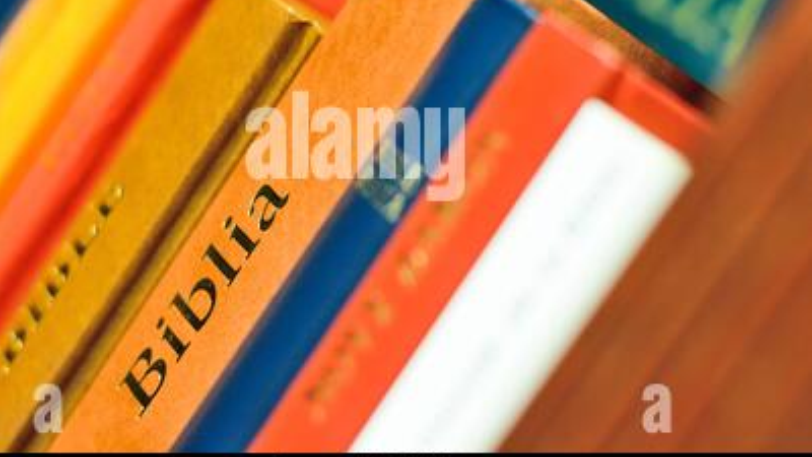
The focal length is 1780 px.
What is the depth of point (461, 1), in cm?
46.3
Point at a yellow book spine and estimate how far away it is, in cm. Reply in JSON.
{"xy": [139, 214], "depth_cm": 52.8}
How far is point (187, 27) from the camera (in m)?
0.548
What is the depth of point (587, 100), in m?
0.435
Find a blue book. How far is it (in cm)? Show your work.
Location: (356, 232)
Edges: (206, 447), (514, 1)
Span in the image = sqrt((514 - 206)**2 + (447 - 1)**2) = 542 px
True span ~ 14.4 cm
Distance = focal length * true span / span in the image = 1780 * 14.4 / 542 = 47.3 cm
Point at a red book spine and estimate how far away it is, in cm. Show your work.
Location: (461, 228)
Edges: (266, 451), (607, 53)
Span in the image = sqrt((607 - 266)**2 + (451 - 53)**2) = 524 px
True span ~ 13.2 cm
Distance = focal length * true span / span in the image = 1780 * 13.2 / 524 = 44.8 cm
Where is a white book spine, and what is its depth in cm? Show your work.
Location: (530, 287)
Edges: (409, 449), (648, 133)
Span in the image = sqrt((648 - 409)**2 + (449 - 133)**2) = 396 px
True span ~ 9.7 cm
Distance = focal length * true span / span in the image = 1780 * 9.7 / 396 = 43.6 cm
